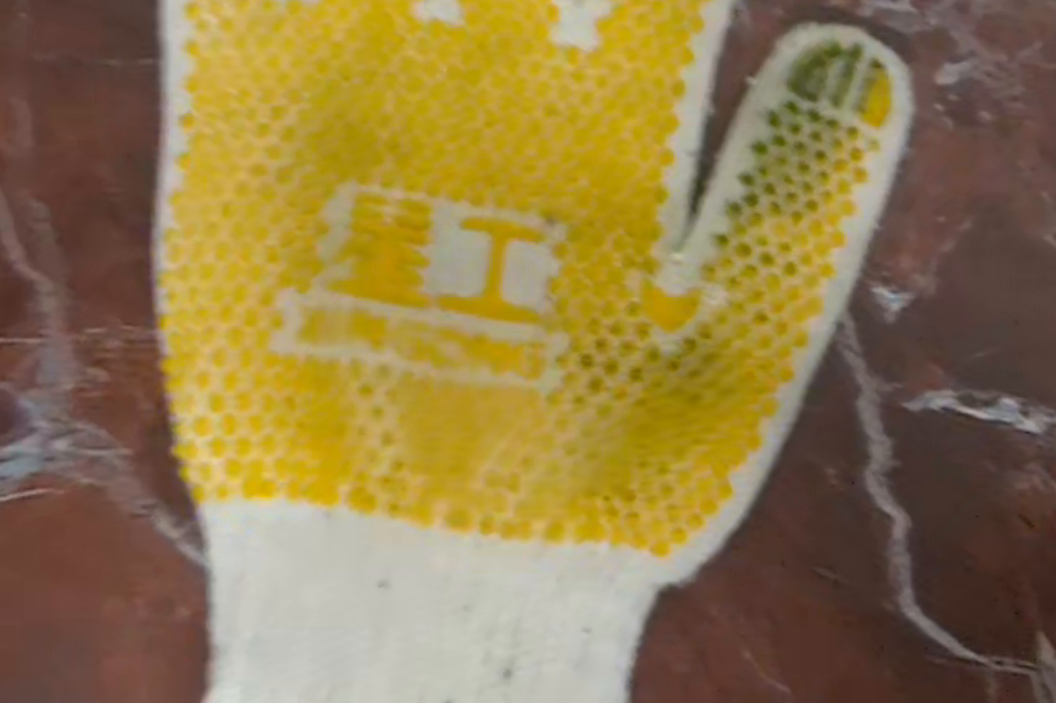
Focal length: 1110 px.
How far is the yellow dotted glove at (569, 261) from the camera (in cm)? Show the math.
Real span ≈ 12.9 cm
Endpoints: (157, 262), (860, 261)
Apparent span = √((860 - 157)² + (262 - 261)²) = 703 px
Distance from the camera = focal length · real span / apparent span = 1110 · 12.9 / 703 = 20.4 cm
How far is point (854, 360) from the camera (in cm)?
21.5
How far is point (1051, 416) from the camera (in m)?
0.22
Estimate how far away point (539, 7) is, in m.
0.21
